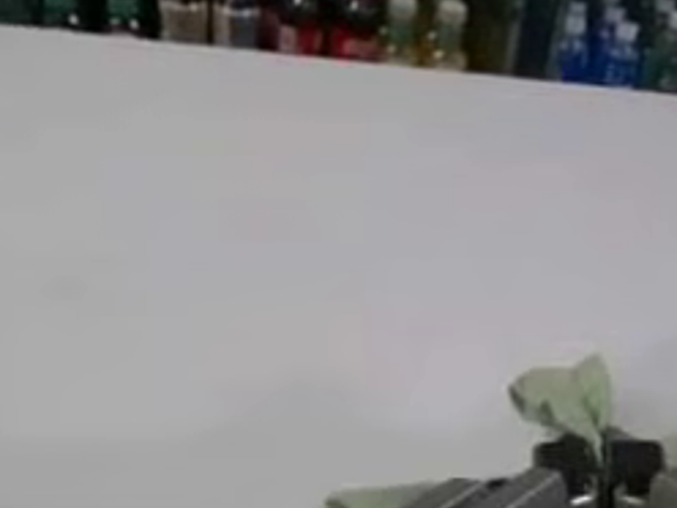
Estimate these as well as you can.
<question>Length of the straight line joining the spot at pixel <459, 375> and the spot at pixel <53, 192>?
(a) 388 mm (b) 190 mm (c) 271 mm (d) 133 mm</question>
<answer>(b)</answer>
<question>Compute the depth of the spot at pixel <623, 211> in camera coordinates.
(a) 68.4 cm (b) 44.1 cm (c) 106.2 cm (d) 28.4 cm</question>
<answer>(b)</answer>
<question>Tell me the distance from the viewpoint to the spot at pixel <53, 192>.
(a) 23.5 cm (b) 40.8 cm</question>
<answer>(b)</answer>
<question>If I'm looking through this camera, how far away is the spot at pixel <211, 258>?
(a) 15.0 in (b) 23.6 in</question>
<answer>(a)</answer>
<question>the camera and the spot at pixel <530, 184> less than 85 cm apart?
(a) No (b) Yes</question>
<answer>(b)</answer>
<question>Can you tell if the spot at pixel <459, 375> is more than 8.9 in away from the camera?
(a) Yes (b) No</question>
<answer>(a)</answer>
